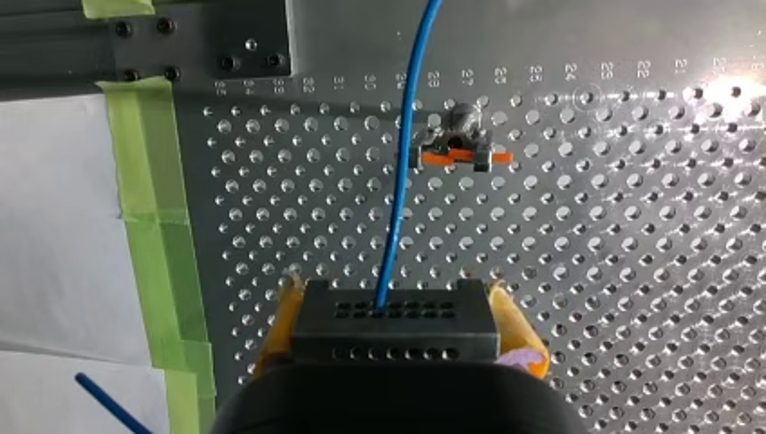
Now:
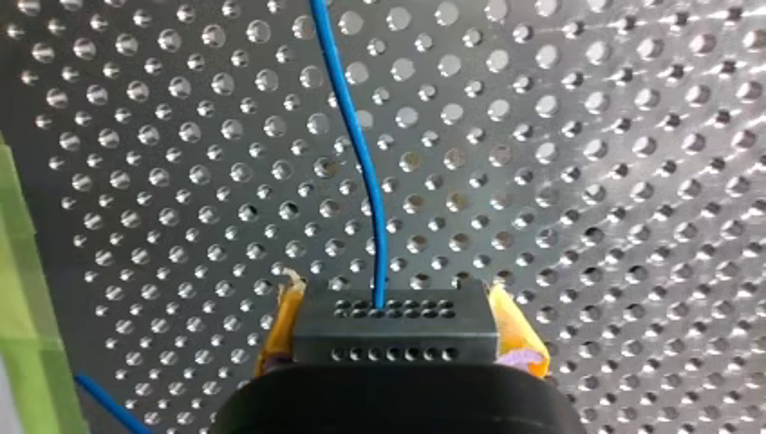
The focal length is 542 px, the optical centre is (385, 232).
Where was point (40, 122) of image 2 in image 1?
[233, 332]
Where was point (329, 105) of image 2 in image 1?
hidden
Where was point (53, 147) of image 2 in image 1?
[239, 347]
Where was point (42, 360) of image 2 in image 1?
out of view
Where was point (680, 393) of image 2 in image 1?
out of view
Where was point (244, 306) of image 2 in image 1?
out of view
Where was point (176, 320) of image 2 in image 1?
out of view
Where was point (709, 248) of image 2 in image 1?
out of view
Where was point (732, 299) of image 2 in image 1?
out of view
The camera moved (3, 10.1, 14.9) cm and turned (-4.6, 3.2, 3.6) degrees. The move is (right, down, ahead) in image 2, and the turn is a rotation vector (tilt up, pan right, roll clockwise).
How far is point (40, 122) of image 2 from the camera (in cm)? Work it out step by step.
Match in image 1: (233, 332)
Lens distortion: small
Corrected for the turn = (233, 332) rotated by (4.6, -3.2, -3.6) degrees = (207, 299)
Shift in y = 299 - 122 = 177 px
Pixels from centre = 299 - 232 = 67 px
Depth = (focal length * move down - pixels from centre * move ahead) / shift = (542 * 10.1 - 67 * 14.9) / 177 = (5474.2 - 998.3) / 177 = 4475.9 / 177 = 25.3 cm
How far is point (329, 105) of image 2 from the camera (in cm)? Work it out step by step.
Match in image 1: hidden, so can't triangulate
Depth ≈ 24.0 cm
